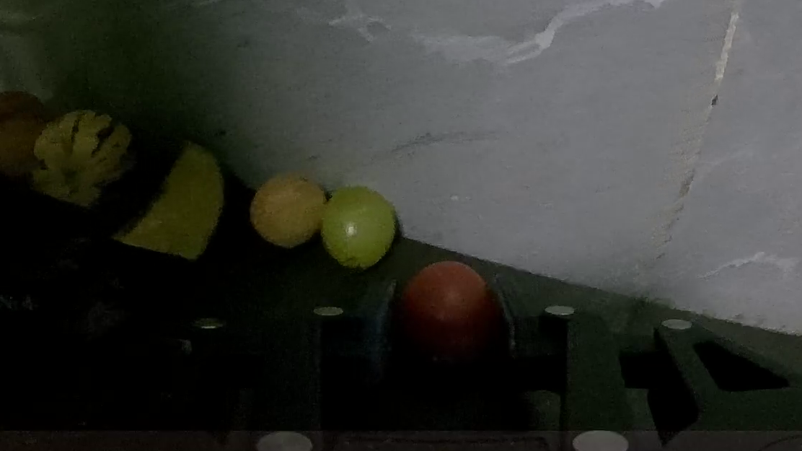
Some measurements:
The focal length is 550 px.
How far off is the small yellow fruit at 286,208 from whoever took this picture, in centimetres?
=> ~17 cm.
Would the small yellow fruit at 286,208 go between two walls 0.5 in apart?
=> No.
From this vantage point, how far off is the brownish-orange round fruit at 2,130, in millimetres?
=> ~179 mm.
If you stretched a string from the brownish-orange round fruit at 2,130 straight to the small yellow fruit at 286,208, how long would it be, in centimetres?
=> ~14 cm.
